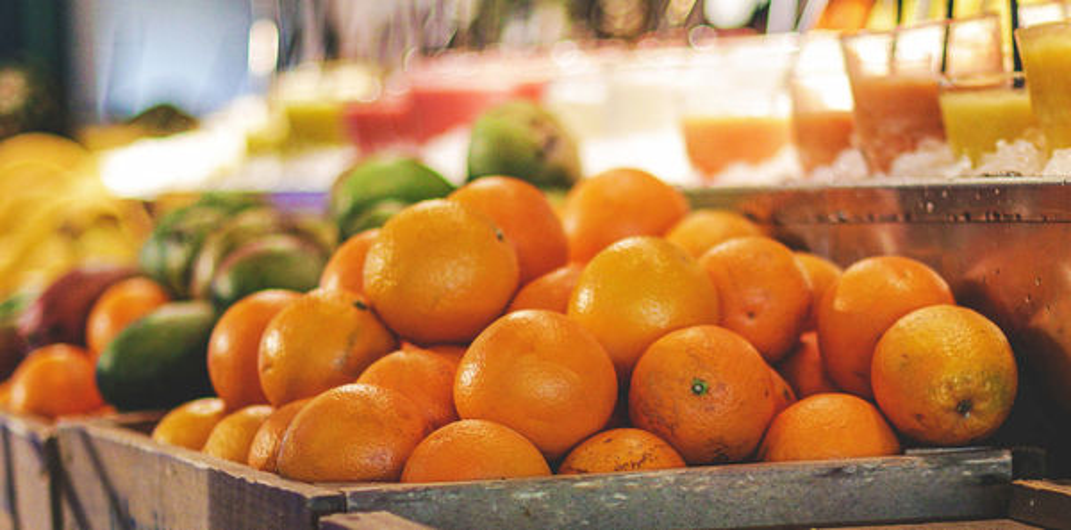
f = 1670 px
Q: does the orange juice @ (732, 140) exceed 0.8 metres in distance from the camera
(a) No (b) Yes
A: (b)
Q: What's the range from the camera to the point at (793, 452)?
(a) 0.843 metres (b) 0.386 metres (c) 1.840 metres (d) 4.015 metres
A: (a)
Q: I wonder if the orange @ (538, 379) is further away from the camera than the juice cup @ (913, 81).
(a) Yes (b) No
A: (b)
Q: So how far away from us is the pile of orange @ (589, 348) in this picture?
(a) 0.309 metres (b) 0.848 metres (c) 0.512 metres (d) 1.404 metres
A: (b)
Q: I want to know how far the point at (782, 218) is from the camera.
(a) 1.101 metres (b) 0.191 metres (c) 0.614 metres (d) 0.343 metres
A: (a)
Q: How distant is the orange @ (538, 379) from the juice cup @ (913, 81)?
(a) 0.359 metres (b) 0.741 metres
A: (a)
